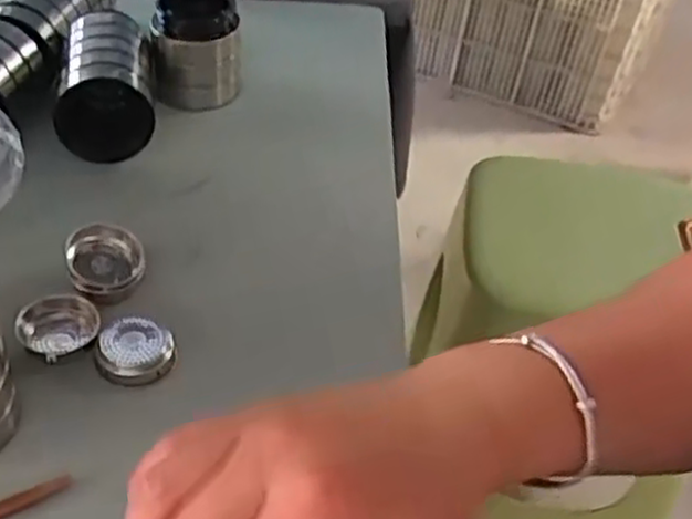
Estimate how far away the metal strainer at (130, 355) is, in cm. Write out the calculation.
Edges: (93, 351), (176, 351)
Actual span ≈ 4.5 cm
Apparent span = 176 - 93 = 83 px
Focal length ≈ 840 px
Distance from the camera = focal length * actual span / apparent span = 840 * 4.5 / 83 = 45.5 cm
